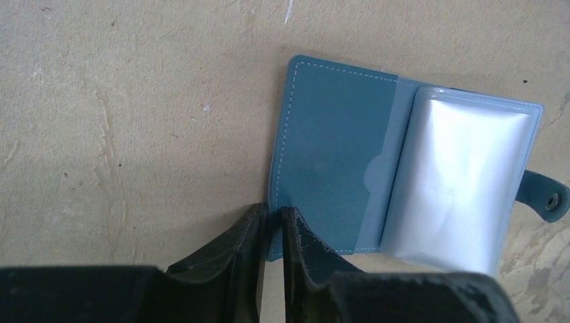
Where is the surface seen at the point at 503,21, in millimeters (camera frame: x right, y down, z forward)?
(126, -83, 168)

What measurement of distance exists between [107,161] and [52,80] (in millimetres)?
37

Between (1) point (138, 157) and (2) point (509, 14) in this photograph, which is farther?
(2) point (509, 14)

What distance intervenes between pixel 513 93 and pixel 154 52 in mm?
211

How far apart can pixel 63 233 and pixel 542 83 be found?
28.8 cm

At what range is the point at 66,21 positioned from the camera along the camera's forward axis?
11.0 cm

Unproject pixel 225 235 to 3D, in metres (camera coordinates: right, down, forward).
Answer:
(-0.022, 0.025, 0.099)

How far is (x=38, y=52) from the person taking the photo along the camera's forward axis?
110 mm

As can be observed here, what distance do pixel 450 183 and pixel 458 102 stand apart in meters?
0.04

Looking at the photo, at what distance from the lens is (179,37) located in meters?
0.12

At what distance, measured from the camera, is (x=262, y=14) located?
130 mm

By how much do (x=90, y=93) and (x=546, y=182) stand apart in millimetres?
232

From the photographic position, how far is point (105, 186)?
12.8cm

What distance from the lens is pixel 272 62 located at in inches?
5.36

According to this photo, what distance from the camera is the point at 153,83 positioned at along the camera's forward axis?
0.406 feet

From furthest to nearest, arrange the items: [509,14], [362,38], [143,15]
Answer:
[509,14]
[362,38]
[143,15]

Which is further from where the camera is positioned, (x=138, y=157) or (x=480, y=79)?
(x=480, y=79)

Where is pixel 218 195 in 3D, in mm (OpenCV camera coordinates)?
(-35, 16, 144)

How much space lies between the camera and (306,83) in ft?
0.46

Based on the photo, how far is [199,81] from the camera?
0.13m

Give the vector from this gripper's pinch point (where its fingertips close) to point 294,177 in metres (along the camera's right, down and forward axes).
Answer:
(0.010, -0.017, 0.002)

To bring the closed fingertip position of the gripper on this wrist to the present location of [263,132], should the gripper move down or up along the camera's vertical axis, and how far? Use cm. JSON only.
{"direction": "up", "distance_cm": 3.9}

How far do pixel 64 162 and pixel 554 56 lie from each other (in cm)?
28.4

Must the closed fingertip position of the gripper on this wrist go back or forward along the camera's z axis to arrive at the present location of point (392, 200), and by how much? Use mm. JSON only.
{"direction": "forward", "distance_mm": 21}

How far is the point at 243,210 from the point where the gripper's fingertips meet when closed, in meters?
0.02

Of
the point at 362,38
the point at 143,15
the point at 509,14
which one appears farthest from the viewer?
the point at 509,14
